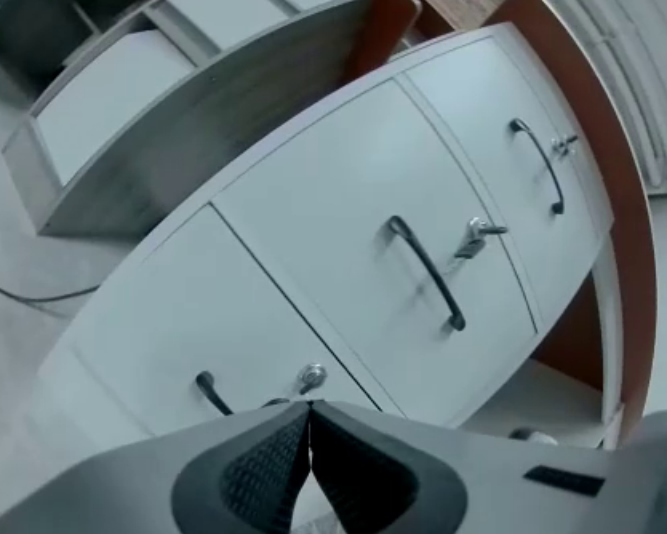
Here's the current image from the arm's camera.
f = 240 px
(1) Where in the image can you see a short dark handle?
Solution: x=210, y=390
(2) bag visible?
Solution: No.
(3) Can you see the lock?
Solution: Yes.
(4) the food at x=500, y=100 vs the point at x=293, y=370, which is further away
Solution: Not visible.
